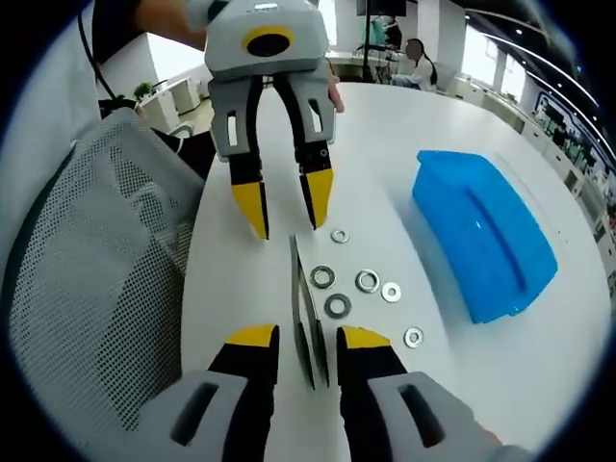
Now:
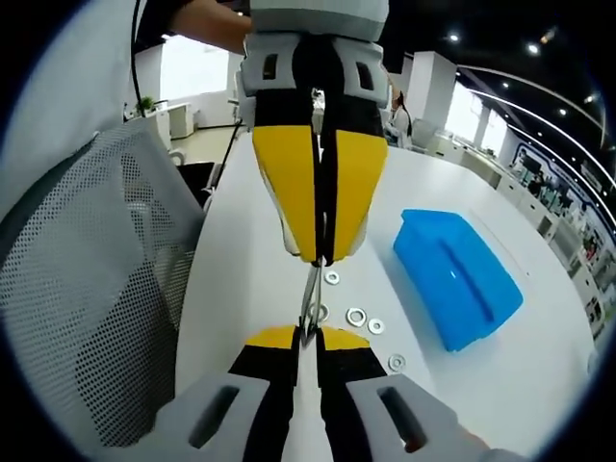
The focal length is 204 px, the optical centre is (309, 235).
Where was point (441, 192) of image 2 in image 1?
[463, 132]
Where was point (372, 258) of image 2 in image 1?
[387, 210]
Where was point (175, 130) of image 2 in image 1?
[181, 105]
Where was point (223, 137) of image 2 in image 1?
hidden
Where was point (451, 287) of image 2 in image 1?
[479, 243]
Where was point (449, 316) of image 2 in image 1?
[477, 281]
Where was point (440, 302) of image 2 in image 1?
[466, 263]
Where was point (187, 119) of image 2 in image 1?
[191, 92]
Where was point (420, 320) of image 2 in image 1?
[443, 283]
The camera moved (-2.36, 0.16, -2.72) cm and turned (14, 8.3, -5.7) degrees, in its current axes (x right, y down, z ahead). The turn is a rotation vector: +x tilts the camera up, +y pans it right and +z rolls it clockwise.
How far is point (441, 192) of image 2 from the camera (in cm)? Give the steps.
Match in image 1: (463, 132)
Lens distortion: too large to triangulate
Estimated depth ~ 44.2 cm
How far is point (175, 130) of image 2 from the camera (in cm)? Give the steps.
Match in image 1: (181, 105)
Lens distortion: too large to triangulate
Estimated depth ~ 288.0 cm
